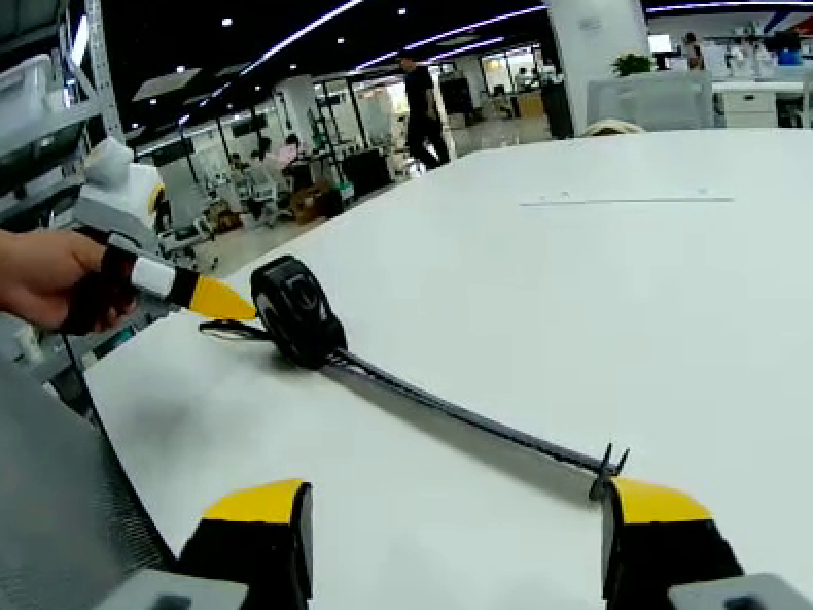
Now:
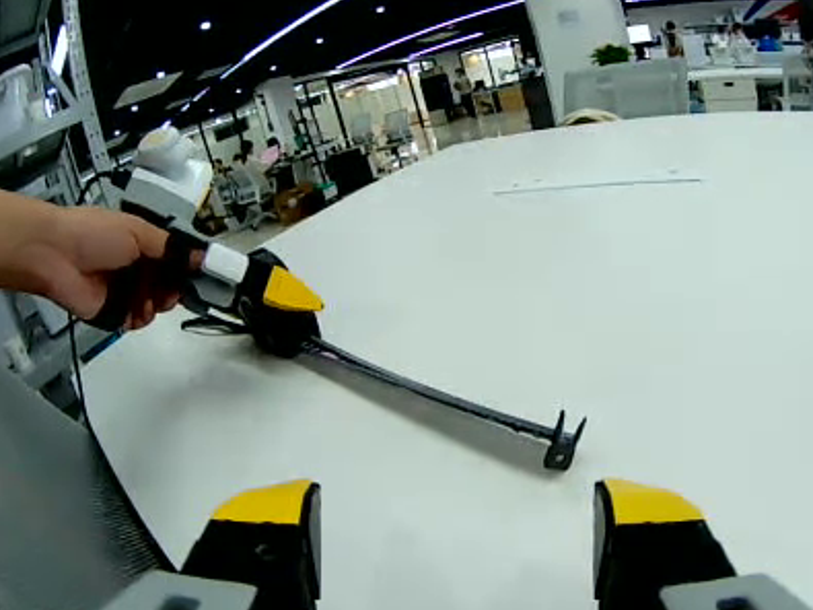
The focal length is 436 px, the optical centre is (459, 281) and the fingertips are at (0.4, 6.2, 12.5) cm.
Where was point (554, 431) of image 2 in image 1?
[600, 463]
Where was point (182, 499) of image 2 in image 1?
[191, 503]
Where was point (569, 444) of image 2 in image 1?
[610, 473]
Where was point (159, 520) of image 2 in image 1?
[169, 524]
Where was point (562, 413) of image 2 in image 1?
[610, 445]
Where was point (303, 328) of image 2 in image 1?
[329, 339]
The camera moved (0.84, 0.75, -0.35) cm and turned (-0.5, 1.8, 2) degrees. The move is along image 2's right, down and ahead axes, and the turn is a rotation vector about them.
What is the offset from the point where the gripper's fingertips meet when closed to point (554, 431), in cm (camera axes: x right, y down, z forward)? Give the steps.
Same point in image 1: (600, 463)
Lens distortion: too large to triangulate
Depth ≈ 17.8 cm
Right of the camera ≈ 4.1 cm
Down from the camera ≈ 6.5 cm
From the fingertips = (right, down, depth) − fingertips = (4.1, 6.5, 17.8) − (0.4, 6.2, 12.5) = (3.7, 0.3, 5.3) cm
Between the fingers? no
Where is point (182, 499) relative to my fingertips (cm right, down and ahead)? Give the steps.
Same point in image 1: (191, 503)
Lens distortion: too large to triangulate
Depth ≈ 20.4 cm
Right of the camera ≈ -17.1 cm
Down from the camera ≈ 13.5 cm
From the fingertips = (right, down, depth) − fingertips = (-17.1, 13.5, 20.4) − (0.4, 6.2, 12.5) = (-17.5, 7.3, 7.9) cm
Between the fingers? no
